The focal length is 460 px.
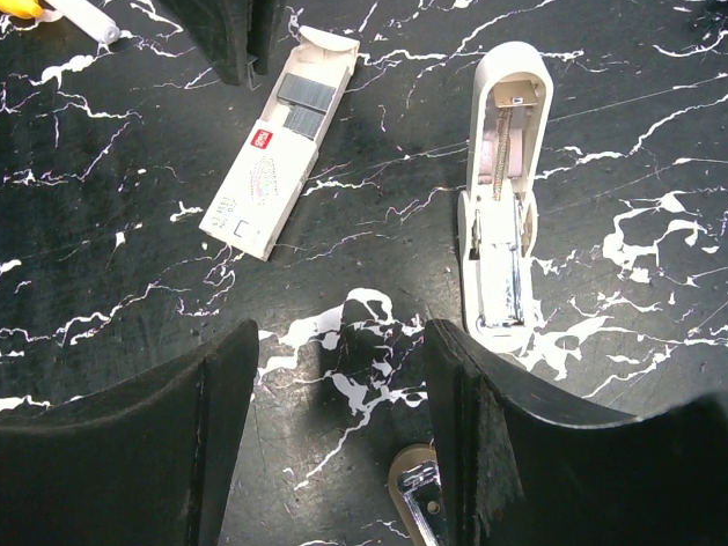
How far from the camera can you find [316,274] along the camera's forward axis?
203 mm

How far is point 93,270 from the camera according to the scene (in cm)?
21.6

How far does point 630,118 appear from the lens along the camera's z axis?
19.8cm

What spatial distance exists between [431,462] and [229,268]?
0.120 metres

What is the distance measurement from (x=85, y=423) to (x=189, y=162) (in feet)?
0.585

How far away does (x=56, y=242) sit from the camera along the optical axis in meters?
0.220

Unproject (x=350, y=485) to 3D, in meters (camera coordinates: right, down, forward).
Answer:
(-0.006, 0.089, 0.190)

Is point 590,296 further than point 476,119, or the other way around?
point 590,296

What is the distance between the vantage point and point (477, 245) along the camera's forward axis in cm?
18.2

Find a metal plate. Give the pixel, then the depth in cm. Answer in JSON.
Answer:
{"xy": [421, 503], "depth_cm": 17.5}

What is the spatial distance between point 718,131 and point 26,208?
12.68 inches

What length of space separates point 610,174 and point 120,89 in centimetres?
23.6

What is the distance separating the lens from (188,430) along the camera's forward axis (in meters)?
0.090

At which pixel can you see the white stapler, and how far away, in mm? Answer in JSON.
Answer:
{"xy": [504, 191], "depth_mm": 174}

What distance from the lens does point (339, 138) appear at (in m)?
0.211

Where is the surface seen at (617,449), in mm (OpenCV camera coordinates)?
(27, 19, 48)

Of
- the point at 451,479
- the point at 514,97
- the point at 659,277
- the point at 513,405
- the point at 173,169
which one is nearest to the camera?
the point at 513,405

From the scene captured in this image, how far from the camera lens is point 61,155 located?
226 mm

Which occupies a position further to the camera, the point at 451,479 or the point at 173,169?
the point at 173,169
